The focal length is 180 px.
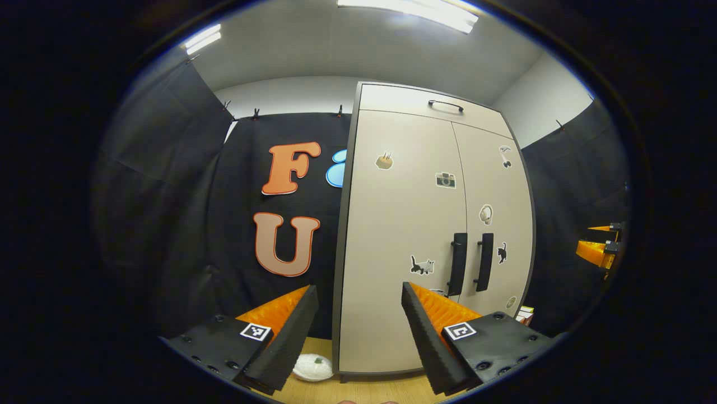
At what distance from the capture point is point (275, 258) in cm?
71.3

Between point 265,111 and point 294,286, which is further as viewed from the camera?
point 265,111

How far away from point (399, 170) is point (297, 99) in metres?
1.68

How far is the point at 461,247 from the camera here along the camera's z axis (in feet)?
0.94

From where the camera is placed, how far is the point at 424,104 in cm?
42.7

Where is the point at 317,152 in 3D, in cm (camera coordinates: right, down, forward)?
(-19.9, -29.0, 83.3)

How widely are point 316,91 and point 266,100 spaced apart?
1.816 ft

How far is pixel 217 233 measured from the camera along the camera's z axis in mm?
627

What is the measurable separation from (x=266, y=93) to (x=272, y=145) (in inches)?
51.42

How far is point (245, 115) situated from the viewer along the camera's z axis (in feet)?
2.87

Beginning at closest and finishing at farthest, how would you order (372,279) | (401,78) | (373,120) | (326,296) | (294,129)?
(372,279)
(373,120)
(326,296)
(294,129)
(401,78)

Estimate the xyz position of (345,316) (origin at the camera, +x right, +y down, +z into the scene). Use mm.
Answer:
(-24, 262, 300)

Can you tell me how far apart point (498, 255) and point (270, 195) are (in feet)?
2.91

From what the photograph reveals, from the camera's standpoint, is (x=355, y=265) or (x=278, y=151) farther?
(x=278, y=151)

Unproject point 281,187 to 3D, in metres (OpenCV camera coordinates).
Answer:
(-0.356, -0.087, 0.779)

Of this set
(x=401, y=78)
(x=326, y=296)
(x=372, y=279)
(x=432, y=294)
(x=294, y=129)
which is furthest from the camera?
(x=401, y=78)

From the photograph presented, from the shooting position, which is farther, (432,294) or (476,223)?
(476,223)

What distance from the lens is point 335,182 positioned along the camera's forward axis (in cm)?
79.8

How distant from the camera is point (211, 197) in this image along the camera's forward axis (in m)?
0.63

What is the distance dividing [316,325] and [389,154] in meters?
0.90

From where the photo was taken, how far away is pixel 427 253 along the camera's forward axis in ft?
1.06

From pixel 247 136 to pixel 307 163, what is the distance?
452mm

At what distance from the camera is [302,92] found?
1431mm
